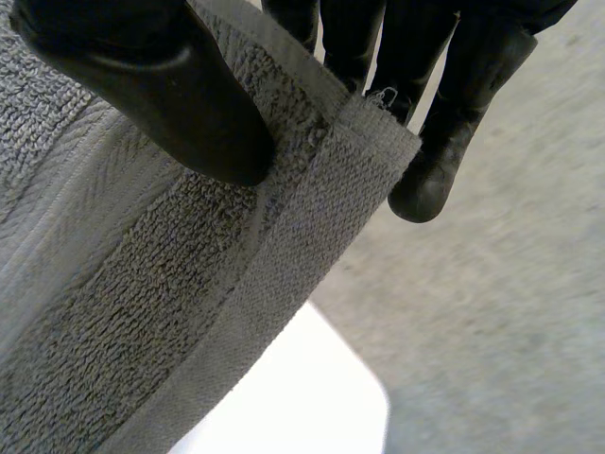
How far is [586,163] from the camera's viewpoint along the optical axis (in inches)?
21.57

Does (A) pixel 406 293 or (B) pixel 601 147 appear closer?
(B) pixel 601 147

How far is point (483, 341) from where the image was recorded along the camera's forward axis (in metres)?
0.640

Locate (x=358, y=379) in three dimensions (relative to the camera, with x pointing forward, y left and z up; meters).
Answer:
(0.666, -0.107, -0.279)

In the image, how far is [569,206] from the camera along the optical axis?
1.852 ft

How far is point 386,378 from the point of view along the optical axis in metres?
0.710

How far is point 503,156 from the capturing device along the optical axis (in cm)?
58.1

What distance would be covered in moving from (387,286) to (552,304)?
263mm

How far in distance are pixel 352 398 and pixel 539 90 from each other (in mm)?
560

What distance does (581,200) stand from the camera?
55.8 cm

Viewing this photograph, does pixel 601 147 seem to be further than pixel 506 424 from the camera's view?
No

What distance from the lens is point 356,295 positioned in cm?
69.9

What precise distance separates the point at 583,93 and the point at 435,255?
321mm

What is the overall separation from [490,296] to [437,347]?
0.433 feet

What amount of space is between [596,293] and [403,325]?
302 millimetres

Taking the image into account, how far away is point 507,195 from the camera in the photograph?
589 millimetres

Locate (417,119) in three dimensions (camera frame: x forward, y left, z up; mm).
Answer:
(612, -195, 172)

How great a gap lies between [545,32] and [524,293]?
1.311 feet

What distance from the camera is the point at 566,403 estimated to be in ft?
2.016

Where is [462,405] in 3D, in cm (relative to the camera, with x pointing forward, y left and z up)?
(67.2, -29.8, -33.0)
